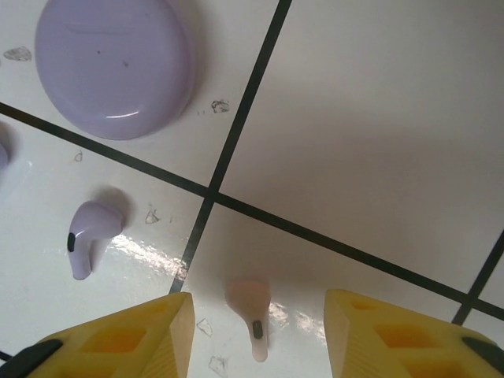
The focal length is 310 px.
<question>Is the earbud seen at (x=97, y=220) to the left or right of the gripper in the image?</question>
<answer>Left.</answer>
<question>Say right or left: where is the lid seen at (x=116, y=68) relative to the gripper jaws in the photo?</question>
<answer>Left.</answer>
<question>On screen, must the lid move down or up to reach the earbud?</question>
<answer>Down.</answer>
